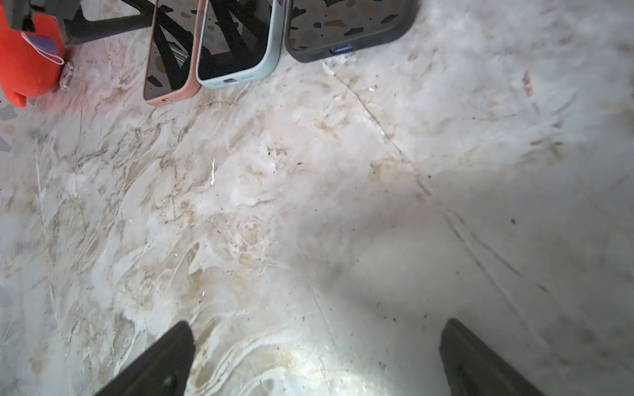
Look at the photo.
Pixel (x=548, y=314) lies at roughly 8.5 cm from the camera.
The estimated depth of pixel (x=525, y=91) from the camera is 9.5 cm.
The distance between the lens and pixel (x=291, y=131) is 15.0 cm.
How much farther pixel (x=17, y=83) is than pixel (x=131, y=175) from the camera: 11.3 cm.
